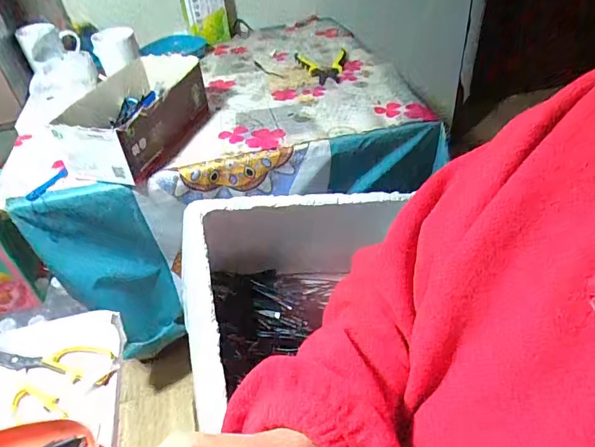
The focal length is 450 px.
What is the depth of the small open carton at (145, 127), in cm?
74.1
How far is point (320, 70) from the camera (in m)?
0.930
